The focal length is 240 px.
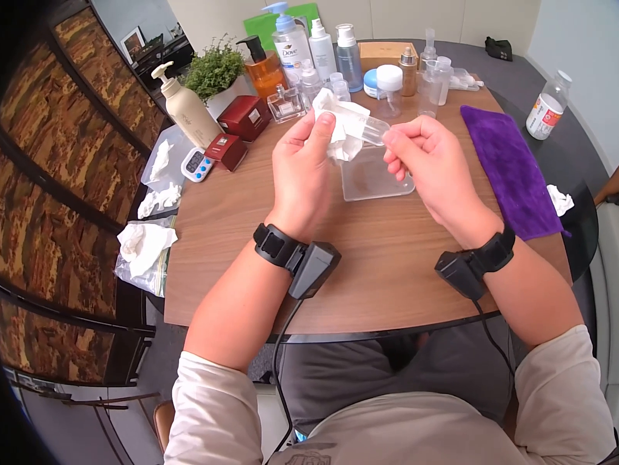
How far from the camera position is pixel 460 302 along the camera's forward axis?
26.8 centimetres

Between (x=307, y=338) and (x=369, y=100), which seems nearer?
(x=307, y=338)

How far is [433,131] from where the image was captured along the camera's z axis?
0.717 feet

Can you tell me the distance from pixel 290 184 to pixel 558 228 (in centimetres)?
44.0

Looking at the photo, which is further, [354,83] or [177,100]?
[354,83]

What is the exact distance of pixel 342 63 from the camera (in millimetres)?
406

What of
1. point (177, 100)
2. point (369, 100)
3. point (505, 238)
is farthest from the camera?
point (369, 100)

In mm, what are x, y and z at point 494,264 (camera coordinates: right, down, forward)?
(199, 36, 200)

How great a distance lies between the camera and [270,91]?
1.485 ft

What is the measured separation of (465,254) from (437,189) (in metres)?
0.083

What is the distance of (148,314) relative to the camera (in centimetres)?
111.9

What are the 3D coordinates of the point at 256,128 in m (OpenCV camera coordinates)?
(-0.117, -0.217, 0.462)

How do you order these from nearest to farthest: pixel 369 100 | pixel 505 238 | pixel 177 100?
pixel 505 238 → pixel 177 100 → pixel 369 100

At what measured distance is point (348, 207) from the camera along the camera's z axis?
35.5 centimetres

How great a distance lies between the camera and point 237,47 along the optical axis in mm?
409

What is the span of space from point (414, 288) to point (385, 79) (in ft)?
1.144

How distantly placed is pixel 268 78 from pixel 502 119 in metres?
0.508

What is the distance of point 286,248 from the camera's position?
0.260m

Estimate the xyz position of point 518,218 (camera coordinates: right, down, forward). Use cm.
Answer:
(32.1, -2.2, 26.6)

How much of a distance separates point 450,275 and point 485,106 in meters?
0.424

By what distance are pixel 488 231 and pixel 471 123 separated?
299 mm

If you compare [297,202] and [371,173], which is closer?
[297,202]

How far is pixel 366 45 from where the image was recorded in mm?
502
